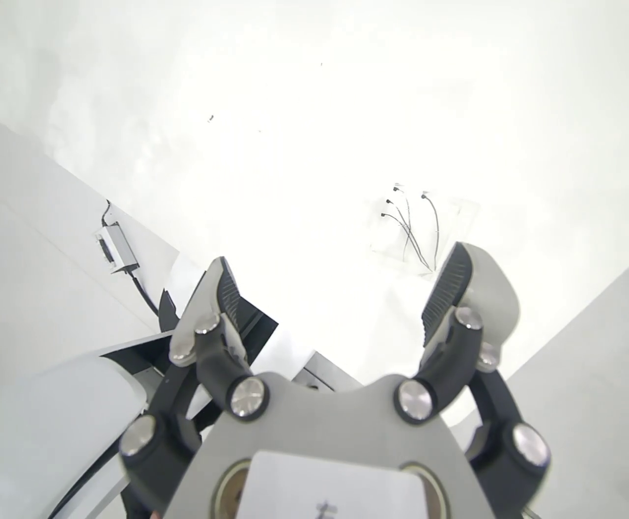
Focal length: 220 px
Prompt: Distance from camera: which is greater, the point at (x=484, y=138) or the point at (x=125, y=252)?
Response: I think the point at (x=125, y=252).

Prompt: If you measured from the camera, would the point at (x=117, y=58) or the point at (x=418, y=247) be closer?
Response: The point at (x=418, y=247), by the look of it.

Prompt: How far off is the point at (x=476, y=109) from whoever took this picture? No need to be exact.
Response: 24 cm from the camera.

